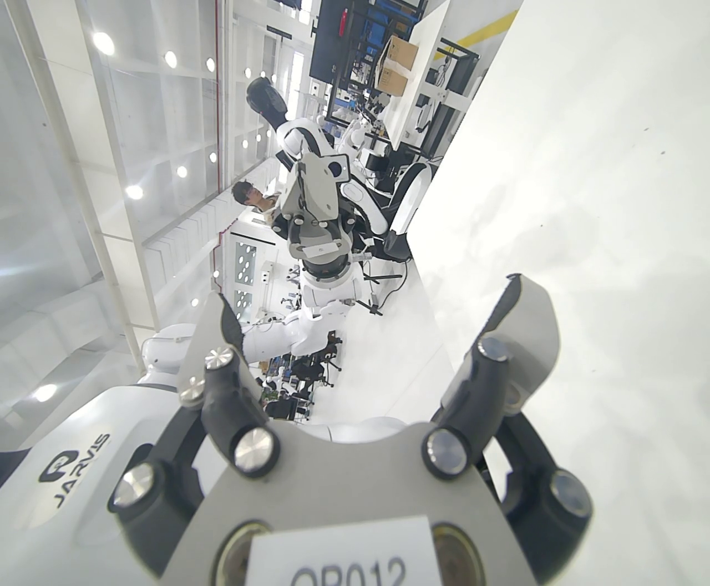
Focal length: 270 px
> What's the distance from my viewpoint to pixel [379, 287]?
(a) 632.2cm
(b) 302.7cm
b
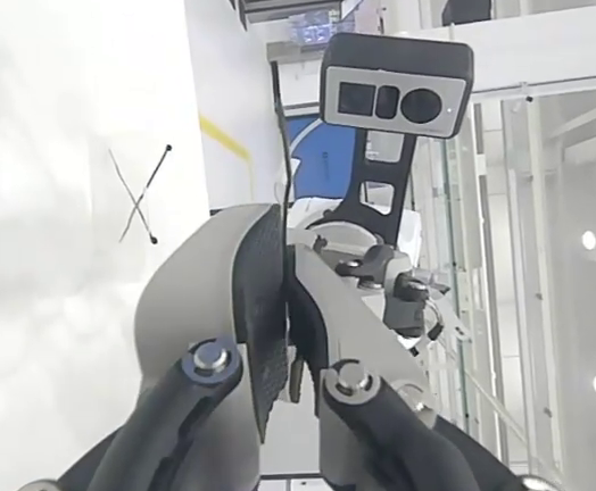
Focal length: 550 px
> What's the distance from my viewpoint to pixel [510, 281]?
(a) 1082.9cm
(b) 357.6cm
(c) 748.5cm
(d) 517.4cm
d
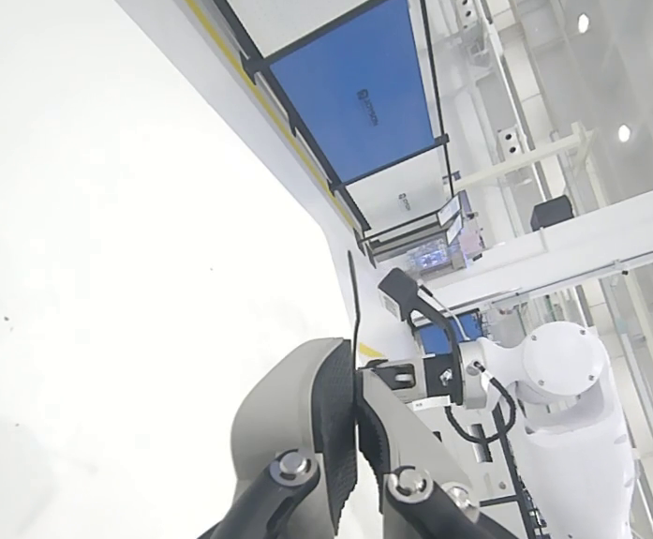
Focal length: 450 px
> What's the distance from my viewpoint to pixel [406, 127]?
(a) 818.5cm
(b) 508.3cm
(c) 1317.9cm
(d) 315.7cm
d
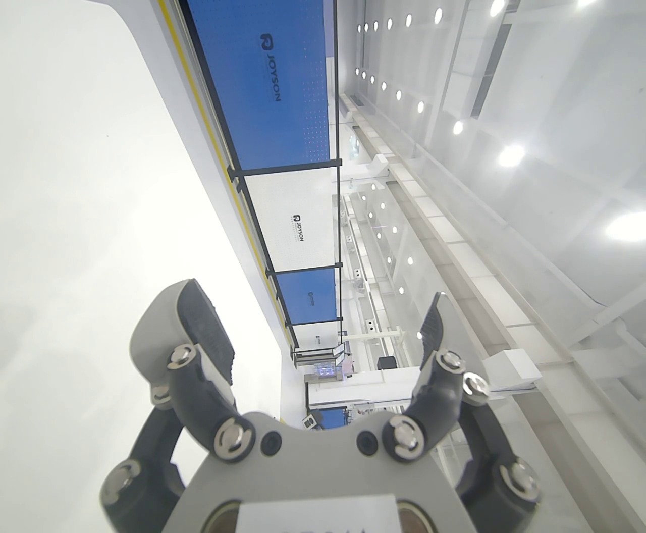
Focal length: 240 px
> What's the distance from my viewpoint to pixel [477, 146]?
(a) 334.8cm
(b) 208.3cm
a
